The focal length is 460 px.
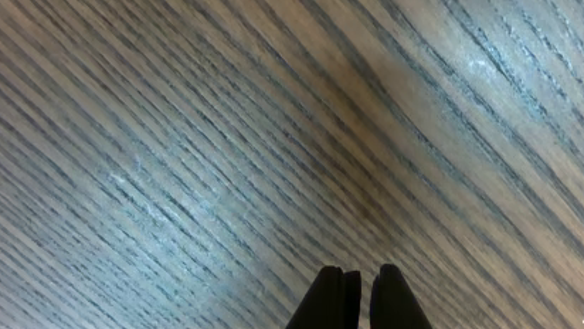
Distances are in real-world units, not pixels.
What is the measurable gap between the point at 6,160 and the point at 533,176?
12.6cm

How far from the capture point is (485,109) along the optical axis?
9.9cm

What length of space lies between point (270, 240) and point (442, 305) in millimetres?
49

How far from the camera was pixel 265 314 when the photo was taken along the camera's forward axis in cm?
12.8

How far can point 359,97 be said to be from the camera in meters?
0.102

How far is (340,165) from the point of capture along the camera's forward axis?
109mm

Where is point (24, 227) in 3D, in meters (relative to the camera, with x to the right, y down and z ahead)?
(-0.067, 0.016, 0.125)

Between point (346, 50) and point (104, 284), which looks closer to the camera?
point (346, 50)

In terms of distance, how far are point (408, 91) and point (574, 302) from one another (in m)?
0.073

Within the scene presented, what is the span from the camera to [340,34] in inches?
3.83

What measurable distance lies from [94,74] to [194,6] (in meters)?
0.028

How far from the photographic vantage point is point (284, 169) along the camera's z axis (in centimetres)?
11.1

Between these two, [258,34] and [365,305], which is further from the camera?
[365,305]

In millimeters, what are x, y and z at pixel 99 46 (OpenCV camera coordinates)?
(-42, -26, 105)

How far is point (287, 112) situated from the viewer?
105 millimetres

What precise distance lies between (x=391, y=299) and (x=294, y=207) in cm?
4.4

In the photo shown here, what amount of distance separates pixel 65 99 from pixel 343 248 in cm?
7.4

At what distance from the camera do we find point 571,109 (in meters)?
0.097

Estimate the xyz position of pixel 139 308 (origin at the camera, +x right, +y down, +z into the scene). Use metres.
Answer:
(-0.040, 0.038, 0.131)

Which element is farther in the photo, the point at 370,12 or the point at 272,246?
the point at 272,246

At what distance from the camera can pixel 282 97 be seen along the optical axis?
104mm
